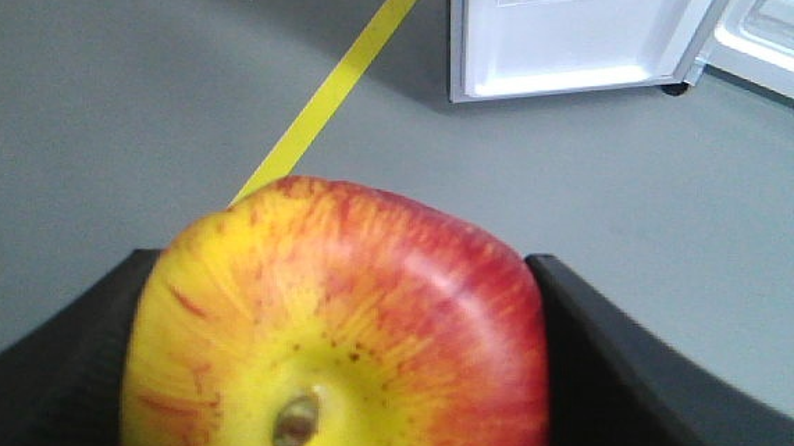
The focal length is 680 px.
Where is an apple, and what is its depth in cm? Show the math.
Location: (338, 334)
Edge pixels: (132, 331), (544, 331)
Size in pixels = 544 − 132 = 412 px
Actual size ≈ 6.0 cm
Distance from the camera = focal length × actual size ÷ size in pixels = 680 × 6.0 ÷ 412 = 9.9 cm
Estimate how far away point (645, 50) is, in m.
1.075
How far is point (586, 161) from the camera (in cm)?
117.2
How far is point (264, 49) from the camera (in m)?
1.375
